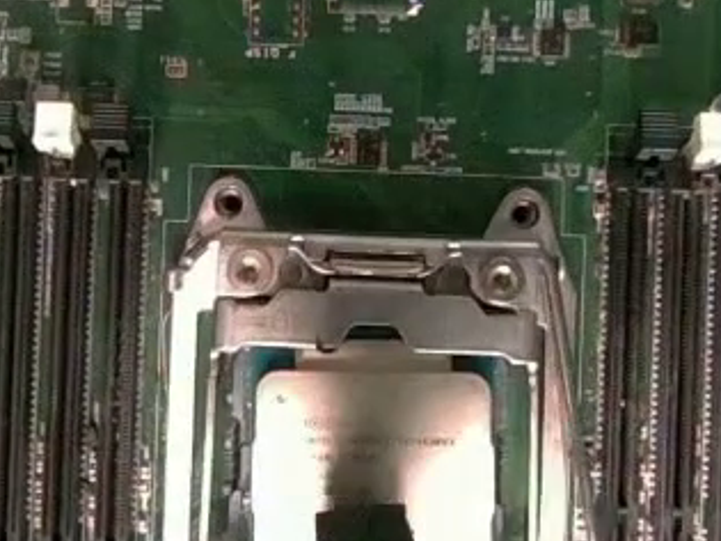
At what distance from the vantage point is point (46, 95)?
167 millimetres

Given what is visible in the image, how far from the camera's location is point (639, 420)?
175mm

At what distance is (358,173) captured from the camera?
0.173 m

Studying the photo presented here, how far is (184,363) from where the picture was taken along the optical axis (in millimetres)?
173

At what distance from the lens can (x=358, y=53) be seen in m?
0.171

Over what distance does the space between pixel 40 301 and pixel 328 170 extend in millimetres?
60

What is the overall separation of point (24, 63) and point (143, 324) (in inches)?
2.18

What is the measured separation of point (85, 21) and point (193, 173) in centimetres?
3.6

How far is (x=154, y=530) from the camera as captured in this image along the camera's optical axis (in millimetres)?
176

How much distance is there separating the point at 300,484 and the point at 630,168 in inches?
3.25

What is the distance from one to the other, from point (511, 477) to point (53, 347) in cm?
8.9

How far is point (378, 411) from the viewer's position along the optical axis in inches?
6.66

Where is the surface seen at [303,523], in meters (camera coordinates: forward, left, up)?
(0.169, 0.011, -0.045)

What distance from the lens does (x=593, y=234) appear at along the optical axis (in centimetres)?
17.5

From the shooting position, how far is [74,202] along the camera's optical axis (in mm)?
167

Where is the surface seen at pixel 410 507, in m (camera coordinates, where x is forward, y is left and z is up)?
(0.169, -0.009, -0.042)

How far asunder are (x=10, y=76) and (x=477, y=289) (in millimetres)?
98

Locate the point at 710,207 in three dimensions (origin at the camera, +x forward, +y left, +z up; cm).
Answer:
(17.1, -6.5, 1.2)
